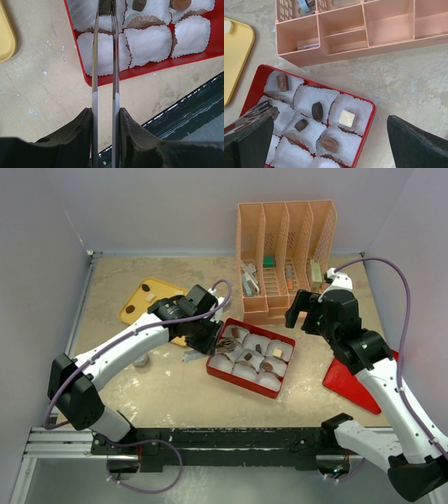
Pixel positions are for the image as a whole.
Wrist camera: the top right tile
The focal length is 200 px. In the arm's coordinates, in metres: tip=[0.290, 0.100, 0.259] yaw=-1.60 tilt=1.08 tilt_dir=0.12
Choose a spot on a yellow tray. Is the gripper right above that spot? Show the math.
Yellow tray: pixel (227, 78)
Where the gripper would land: (364, 125)
Gap right in the image ≈ -0.335 m
Gap up in the image ≈ 0.120 m
Image right, in the arm's axes = (cos(yaw), sin(yaw)) = (cos(-1.60), sin(-1.60)) = (-0.029, -1.000)
Image up, in the arm's axes = (-sin(yaw), cos(yaw)) = (1.000, -0.029)
Move = gap right * image right + gap up * image up = -0.335 * (-0.029, -1.000) + 0.120 * (1.000, -0.029) = (0.130, 0.332) m
Target = tip + move = (0.290, 0.100) + (0.130, 0.332) = (0.420, 0.432) m
Length of the move = sqrt(0.130^2 + 0.332^2) = 0.357 m
Lined up (within 0.02 m)? 0.357 >= 0.02, so no
